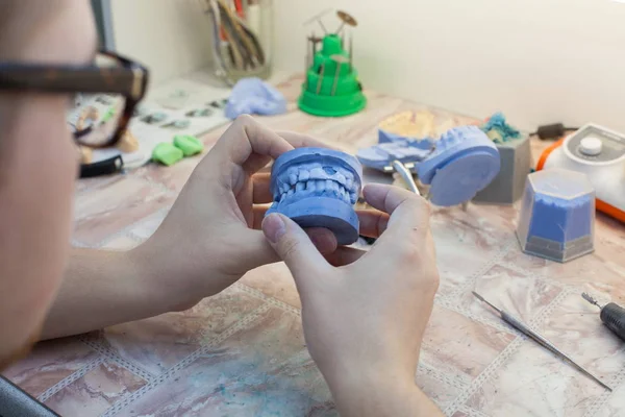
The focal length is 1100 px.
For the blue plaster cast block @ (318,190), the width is 6.1 cm.
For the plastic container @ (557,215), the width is 7.6 cm.
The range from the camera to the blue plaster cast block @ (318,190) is 79.0 cm.
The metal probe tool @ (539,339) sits 84.0 cm from the camera.
